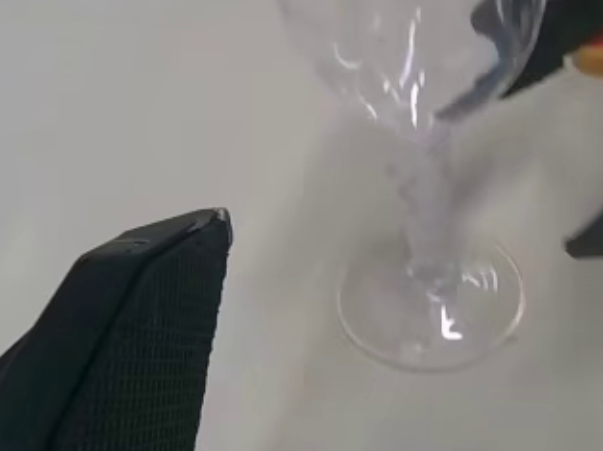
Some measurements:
Say which is more distant from the camera: the surface at (179, 294) or the surface at (369, 242).
1: the surface at (369, 242)
2: the surface at (179, 294)

1: the surface at (369, 242)

Which is closer to where the photo was taken from, the surface at (463, 108) or the surface at (406, 309)?
1: the surface at (463, 108)
2: the surface at (406, 309)

1: the surface at (463, 108)

Where along the depth axis is the surface at (79, 369), counting from the camera? Roughly is fine.

3 in.

Work out how far the surface at (592, 350) is from the camera's viewpoint.
1: 10 in
2: 6 in
3: 17 in

1: 10 in

What depth does the camera see the surface at (463, 260) at?
1: 21 in
2: 11 in

2: 11 in

